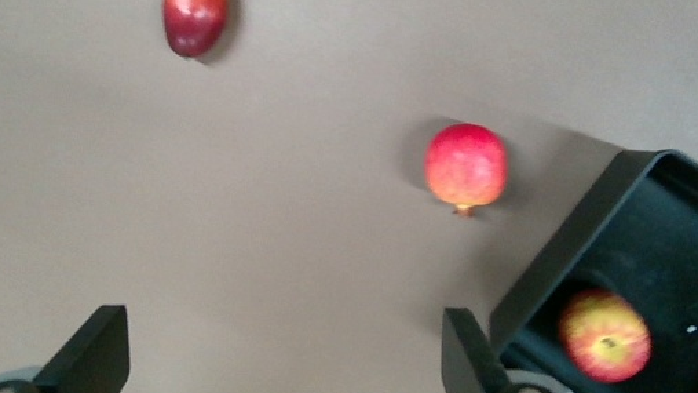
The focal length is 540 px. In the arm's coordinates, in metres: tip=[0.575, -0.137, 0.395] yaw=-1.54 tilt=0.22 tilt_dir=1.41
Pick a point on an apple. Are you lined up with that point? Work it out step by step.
Apple: pixel (603, 333)
Where the gripper would land: (392, 173)
Offset right in the image: about 0.187 m
Offset up in the image: about -0.129 m
Image right, in the arm's axes = (cos(yaw), sin(yaw)) = (cos(-1.54), sin(-1.54)) = (0.031, -1.000)
Image up, in the arm's axes = (-sin(yaw), cos(yaw)) = (1.000, 0.031)
Move = offset right * image right + offset up * image up = 0.187 * (0.031, -1.000) + (-0.129) * (1.000, 0.031) = (-0.123, -0.191) m
New position = tip + move = (0.575, -0.137) + (-0.123, -0.191) = (0.452, -0.328) m
Distance to move = sqrt((-0.123)^2 + (-0.191)^2) = 0.227 m
Lined up (within 0.02 m)? 0.227 >= 0.02, so no
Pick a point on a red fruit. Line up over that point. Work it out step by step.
Red fruit: pixel (466, 164)
Where the gripper would land: (392, 173)
Offset right in the image: about 0.071 m
Offset up in the image: about 0.018 m
Image right, in the arm's axes = (cos(yaw), sin(yaw)) = (cos(-1.54), sin(-1.54)) = (0.031, -1.000)
Image up, in the arm's axes = (-sin(yaw), cos(yaw)) = (1.000, 0.031)
Move = offset right * image right + offset up * image up = 0.071 * (0.031, -1.000) + 0.018 * (1.000, 0.031) = (0.020, -0.070) m
New position = tip + move = (0.575, -0.137) + (0.020, -0.070) = (0.595, -0.207) m
Distance to move = sqrt(0.020^2 + (-0.070)^2) = 0.073 m
Lined up already (within 0.02 m)? 0.073 >= 0.02, so no
